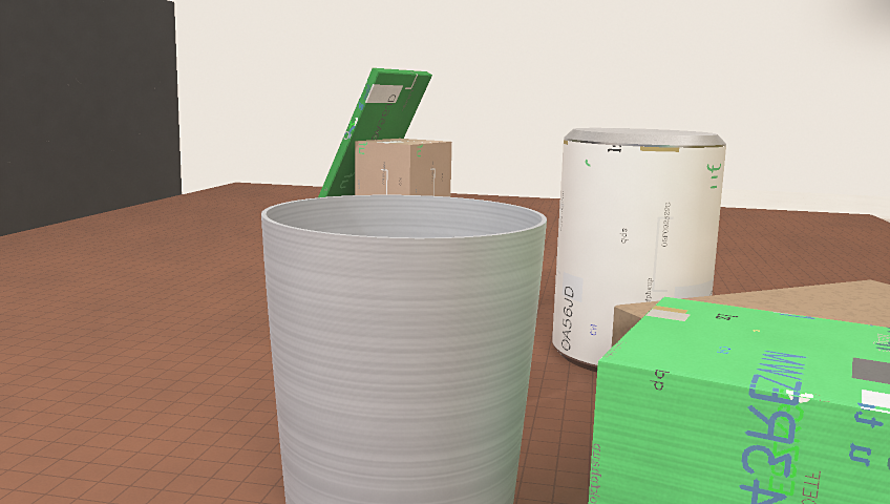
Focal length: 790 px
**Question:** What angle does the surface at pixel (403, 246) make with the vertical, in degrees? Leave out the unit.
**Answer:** 2

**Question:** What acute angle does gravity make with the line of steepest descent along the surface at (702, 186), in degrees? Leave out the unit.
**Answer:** 0

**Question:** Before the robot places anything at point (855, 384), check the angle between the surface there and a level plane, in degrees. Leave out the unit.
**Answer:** 0

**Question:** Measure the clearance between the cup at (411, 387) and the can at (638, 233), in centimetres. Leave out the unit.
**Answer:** 10.4

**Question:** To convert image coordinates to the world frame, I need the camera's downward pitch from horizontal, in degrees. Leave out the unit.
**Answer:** 11

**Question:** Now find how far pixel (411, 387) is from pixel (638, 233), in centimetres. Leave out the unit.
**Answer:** 17.8

